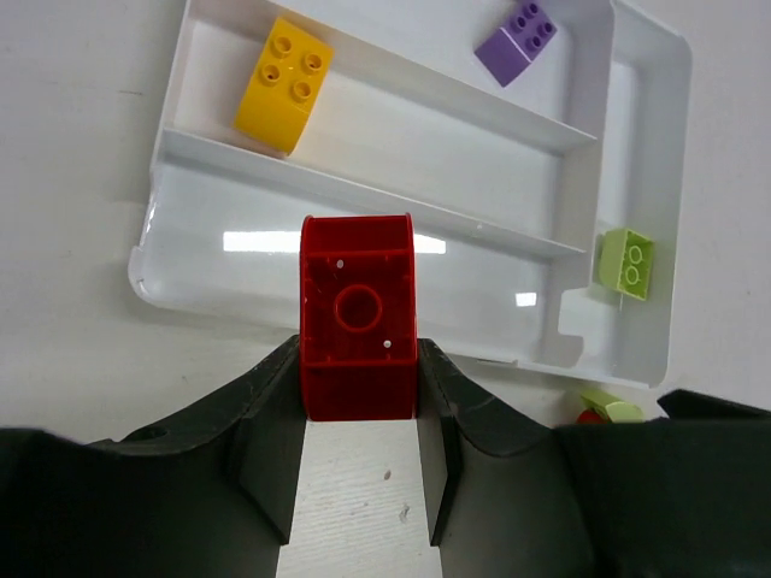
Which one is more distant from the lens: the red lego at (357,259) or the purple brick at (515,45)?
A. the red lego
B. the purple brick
B.
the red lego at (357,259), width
0.032 m
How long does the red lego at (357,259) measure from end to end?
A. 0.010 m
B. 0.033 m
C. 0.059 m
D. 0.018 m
C.
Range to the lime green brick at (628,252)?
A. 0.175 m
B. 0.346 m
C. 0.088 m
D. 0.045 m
B.
